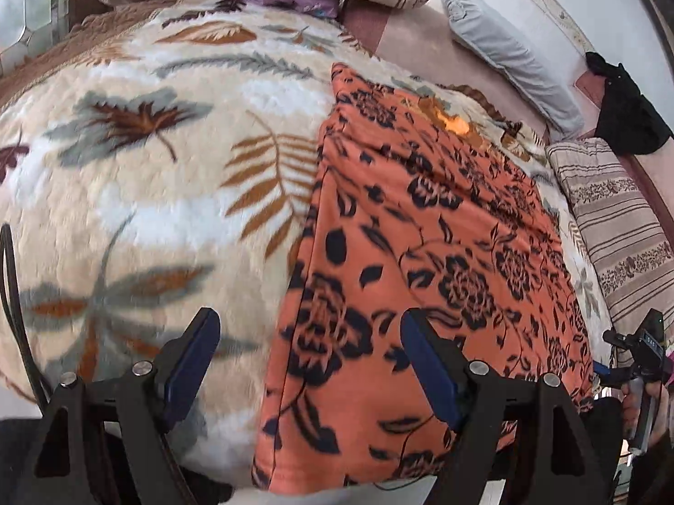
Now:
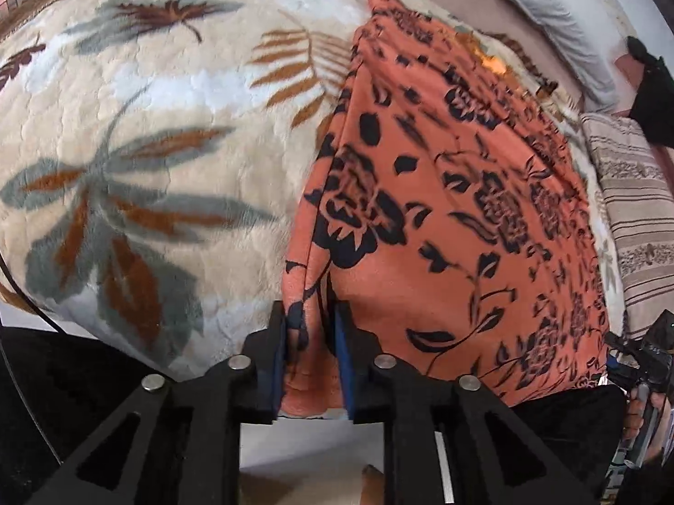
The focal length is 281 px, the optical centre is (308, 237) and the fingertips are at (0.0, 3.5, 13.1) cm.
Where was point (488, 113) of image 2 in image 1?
[451, 194]
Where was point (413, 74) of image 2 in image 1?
[376, 169]
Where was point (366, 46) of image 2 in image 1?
[331, 146]
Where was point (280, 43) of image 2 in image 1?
[249, 156]
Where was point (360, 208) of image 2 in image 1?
[328, 332]
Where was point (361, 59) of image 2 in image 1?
[326, 165]
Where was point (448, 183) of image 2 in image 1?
[412, 281]
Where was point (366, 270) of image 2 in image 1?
[337, 381]
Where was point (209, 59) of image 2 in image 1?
[185, 183]
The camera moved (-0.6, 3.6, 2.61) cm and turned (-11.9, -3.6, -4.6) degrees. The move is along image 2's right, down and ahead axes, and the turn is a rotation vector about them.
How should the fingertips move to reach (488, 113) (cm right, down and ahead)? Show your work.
Same point in image 1: (451, 194)
Lens distortion: too large to triangulate
Depth ≈ 20.8 cm
Right of the camera ≈ 17.2 cm
Down from the camera ≈ -11.8 cm
From the fingertips = (right, down, depth) − fingertips = (17.2, -11.8, 20.8) − (0.0, 3.5, 13.1) = (17.2, -15.3, 7.7) cm
Between the fingers? no
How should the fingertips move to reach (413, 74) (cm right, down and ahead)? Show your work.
Same point in image 1: (376, 169)
Lens distortion: too large to triangulate
Depth ≈ 20.0 cm
Right of the camera ≈ 9.1 cm
Down from the camera ≈ -14.1 cm
From the fingertips = (right, down, depth) − fingertips = (9.1, -14.1, 20.0) − (0.0, 3.5, 13.1) = (9.1, -17.6, 6.9) cm
Between the fingers? no
